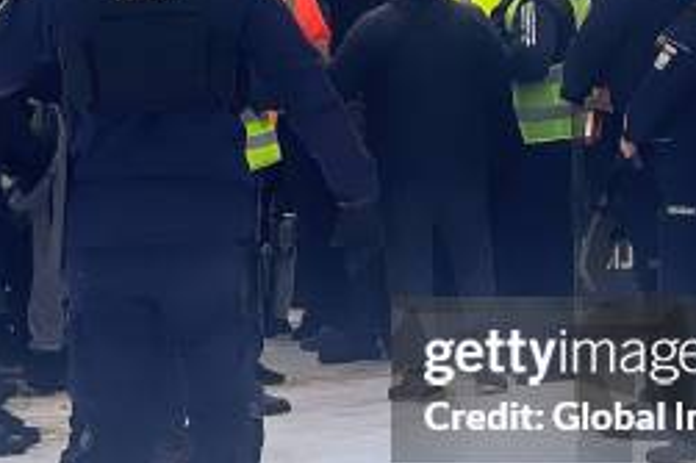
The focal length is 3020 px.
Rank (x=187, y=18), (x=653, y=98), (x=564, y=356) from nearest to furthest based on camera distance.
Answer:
(x=187, y=18) < (x=653, y=98) < (x=564, y=356)

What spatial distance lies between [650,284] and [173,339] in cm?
547

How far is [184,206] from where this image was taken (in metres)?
7.14

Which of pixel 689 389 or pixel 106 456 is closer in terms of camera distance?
pixel 106 456

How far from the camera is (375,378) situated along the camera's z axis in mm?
13609

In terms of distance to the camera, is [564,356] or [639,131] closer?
[639,131]

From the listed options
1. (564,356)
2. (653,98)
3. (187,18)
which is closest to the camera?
(187,18)

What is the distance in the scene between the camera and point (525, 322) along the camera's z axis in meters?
13.5

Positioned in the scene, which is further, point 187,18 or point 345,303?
point 345,303

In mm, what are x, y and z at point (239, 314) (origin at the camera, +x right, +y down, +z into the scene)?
(-258, 199, 7225)

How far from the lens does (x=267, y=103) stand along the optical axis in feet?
23.7

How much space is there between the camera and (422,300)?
42.3ft

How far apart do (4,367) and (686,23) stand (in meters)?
3.55

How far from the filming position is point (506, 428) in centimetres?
1201

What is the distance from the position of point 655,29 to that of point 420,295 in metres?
1.70

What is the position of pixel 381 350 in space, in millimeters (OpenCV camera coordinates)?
(156, 560, 14227)

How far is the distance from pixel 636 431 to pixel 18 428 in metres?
2.40

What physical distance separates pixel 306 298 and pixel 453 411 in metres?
2.54

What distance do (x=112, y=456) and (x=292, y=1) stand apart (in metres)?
6.34

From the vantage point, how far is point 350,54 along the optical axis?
496 inches

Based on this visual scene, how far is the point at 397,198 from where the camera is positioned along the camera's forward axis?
1266 centimetres

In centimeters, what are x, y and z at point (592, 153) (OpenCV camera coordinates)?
(105, -33, 1302)

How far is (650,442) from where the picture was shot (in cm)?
1152
